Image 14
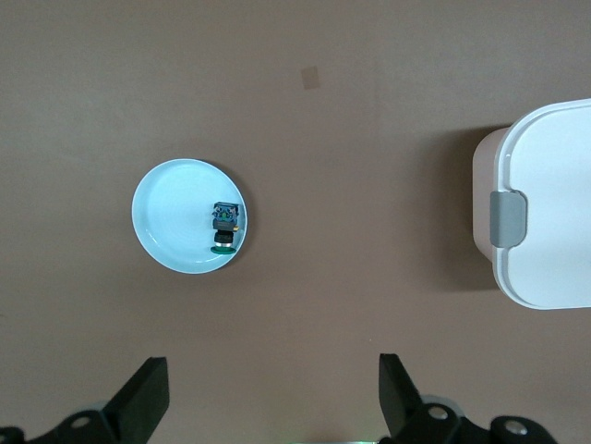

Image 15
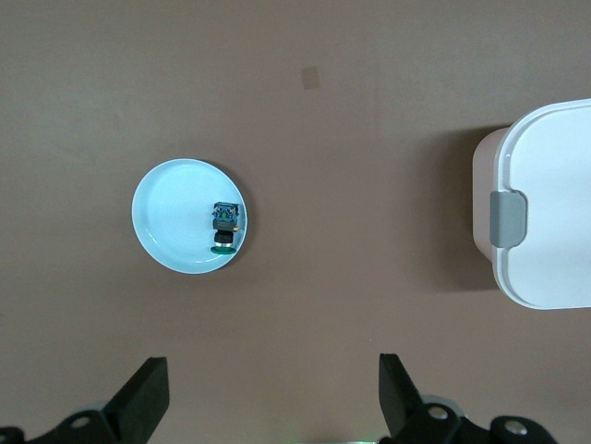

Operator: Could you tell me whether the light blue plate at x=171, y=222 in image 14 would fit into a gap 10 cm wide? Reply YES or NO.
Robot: NO.
